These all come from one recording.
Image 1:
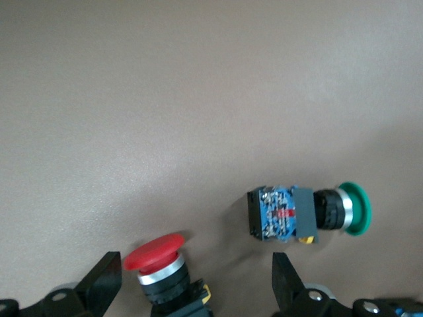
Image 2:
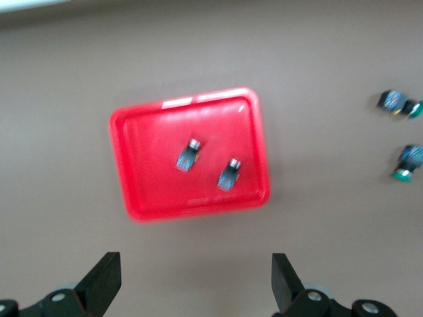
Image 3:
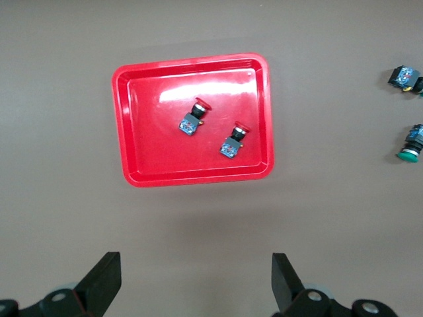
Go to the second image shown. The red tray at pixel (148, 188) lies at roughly 60.9 cm from the camera.
